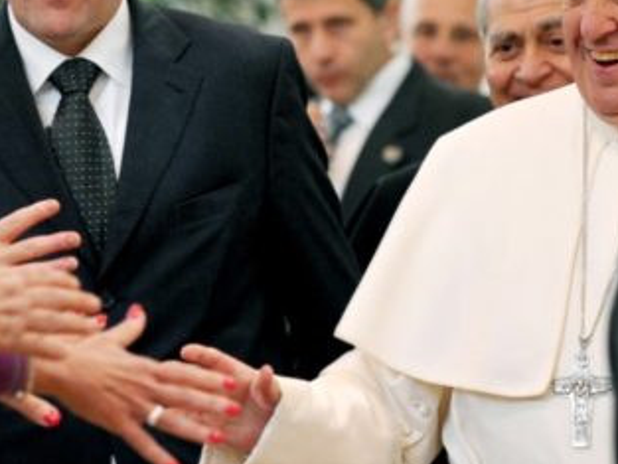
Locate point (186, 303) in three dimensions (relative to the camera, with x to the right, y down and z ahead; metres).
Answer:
(-0.22, 0.13, 4.13)

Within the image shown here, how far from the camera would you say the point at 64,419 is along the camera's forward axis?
4.10 metres

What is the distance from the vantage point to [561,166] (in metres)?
3.89

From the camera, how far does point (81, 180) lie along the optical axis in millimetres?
4215

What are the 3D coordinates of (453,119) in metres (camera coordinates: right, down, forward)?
(0.43, -0.33, 6.74)

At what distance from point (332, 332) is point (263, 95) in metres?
0.47

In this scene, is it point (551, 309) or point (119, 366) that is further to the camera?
point (551, 309)

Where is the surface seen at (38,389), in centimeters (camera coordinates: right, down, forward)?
(-36, 21, 300)

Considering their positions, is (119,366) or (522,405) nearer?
(119,366)

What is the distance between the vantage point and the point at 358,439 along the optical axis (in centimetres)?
371

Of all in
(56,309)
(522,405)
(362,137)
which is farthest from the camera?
(362,137)

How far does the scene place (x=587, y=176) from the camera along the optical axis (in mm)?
3869

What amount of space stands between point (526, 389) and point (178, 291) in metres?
0.77

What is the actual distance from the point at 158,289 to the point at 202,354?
707mm

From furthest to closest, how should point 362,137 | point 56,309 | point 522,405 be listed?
point 362,137 > point 522,405 > point 56,309

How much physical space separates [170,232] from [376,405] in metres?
0.59

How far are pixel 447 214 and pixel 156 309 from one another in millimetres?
575

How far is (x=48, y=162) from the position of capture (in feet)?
13.7

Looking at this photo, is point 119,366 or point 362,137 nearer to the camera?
point 119,366

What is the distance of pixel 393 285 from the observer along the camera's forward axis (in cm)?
389

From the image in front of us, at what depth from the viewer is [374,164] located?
672 centimetres

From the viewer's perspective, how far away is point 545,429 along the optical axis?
144 inches

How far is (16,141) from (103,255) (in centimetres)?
28
